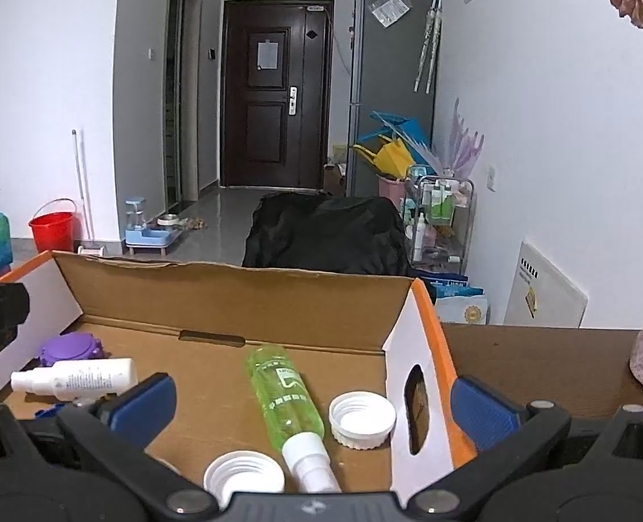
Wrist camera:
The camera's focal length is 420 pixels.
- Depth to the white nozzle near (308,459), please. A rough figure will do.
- 20 centimeters
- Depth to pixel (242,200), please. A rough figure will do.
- 399 centimeters
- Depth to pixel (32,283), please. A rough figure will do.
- 30 centimeters
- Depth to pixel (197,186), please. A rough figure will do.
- 373 centimeters
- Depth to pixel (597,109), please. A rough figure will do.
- 80 centimeters
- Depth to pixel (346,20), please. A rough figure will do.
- 388 centimeters
